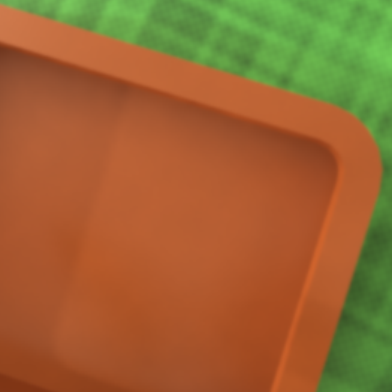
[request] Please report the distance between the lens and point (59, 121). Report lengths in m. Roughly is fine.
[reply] 0.16 meters
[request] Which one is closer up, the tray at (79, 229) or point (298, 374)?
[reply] Point (298, 374)
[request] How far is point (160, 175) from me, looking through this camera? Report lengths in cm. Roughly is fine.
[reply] 16 centimeters
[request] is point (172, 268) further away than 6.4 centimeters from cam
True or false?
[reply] True
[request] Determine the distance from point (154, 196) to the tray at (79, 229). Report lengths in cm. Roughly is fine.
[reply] 2 centimeters
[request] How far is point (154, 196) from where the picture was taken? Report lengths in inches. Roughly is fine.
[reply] 6 inches
